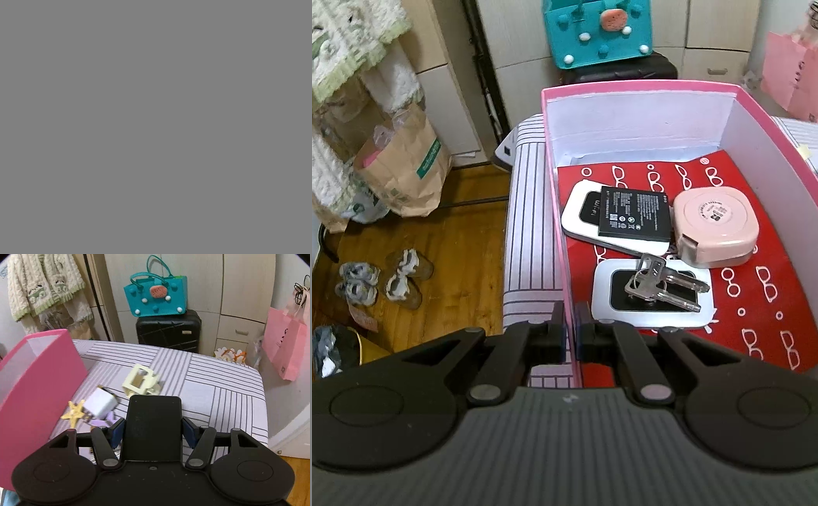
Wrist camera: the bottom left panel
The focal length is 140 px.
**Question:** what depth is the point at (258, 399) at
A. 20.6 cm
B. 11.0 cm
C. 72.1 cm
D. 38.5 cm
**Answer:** A.

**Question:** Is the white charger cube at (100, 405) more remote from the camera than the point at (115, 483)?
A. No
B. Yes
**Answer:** B.

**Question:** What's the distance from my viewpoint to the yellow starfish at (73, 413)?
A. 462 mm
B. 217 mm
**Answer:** B.

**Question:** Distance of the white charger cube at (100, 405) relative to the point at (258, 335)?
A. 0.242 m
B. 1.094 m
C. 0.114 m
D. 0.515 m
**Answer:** B.

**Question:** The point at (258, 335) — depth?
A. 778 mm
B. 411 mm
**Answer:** A.

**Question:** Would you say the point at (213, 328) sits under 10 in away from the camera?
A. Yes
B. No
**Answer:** B.

